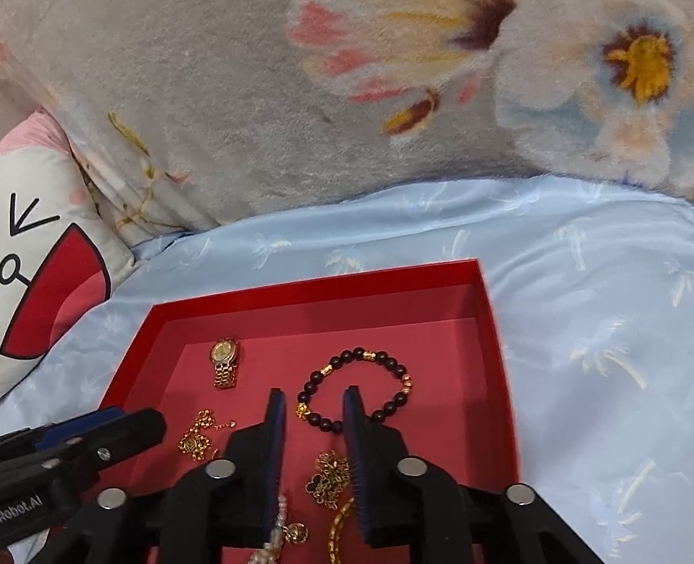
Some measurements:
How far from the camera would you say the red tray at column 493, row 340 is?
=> Roughly 16.2 cm from the viewpoint.
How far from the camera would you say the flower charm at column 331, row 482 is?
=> Roughly 17.0 cm from the viewpoint.
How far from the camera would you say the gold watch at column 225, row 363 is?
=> Roughly 23.8 cm from the viewpoint.
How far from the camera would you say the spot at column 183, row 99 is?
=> Roughly 27.8 cm from the viewpoint.
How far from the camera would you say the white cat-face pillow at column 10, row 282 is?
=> Roughly 28.3 cm from the viewpoint.
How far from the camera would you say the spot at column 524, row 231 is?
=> Roughly 23.7 cm from the viewpoint.
